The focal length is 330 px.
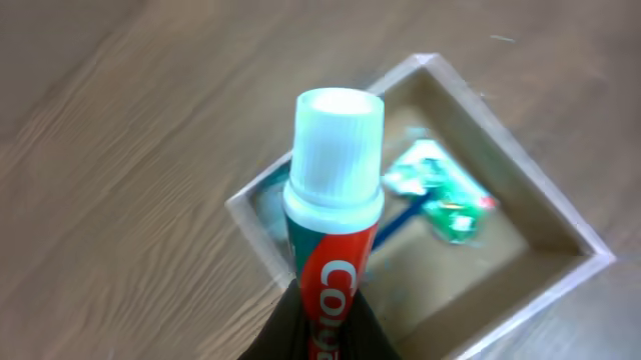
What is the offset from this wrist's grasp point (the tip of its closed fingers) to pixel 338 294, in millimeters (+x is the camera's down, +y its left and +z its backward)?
(-10, -4, 28)

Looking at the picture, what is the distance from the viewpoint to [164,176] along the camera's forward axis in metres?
0.382

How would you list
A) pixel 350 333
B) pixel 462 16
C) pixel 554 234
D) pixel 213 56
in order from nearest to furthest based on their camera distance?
pixel 350 333, pixel 554 234, pixel 462 16, pixel 213 56

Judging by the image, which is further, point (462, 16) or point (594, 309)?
point (462, 16)

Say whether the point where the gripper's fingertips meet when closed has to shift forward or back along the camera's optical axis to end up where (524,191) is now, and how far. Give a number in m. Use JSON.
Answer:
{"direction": "forward", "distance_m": 0.149}

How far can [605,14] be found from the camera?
32.2 cm

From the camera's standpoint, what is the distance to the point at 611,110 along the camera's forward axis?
31.1 cm

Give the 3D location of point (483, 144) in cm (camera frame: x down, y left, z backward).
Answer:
(-2.8, -12.5, -25.0)

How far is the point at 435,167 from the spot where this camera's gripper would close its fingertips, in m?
0.238

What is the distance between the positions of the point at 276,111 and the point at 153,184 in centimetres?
17.0

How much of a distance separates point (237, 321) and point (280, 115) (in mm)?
229

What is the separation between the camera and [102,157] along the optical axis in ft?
1.311

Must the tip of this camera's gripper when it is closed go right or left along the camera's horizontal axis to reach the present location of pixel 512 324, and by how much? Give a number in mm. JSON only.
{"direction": "right", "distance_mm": 124}

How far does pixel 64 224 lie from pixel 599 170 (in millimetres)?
592

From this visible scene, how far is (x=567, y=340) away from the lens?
0.962 ft

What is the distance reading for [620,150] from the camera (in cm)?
30.5

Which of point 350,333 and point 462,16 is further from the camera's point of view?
point 462,16

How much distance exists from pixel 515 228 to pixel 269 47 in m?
0.326

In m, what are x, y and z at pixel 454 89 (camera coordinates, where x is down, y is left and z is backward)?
(-0.067, -0.097, -0.238)

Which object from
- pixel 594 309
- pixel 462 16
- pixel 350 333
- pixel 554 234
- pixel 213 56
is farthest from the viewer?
pixel 213 56

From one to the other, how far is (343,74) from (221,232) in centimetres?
22.1

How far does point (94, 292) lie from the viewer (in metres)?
0.378

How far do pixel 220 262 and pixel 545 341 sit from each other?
12.91 inches

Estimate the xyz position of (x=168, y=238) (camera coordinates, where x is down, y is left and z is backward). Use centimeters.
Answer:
(6.6, 17.6, -37.1)

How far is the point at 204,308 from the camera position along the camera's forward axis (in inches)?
13.93

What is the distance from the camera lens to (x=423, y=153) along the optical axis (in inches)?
12.14

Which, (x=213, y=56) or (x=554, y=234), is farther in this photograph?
(x=213, y=56)
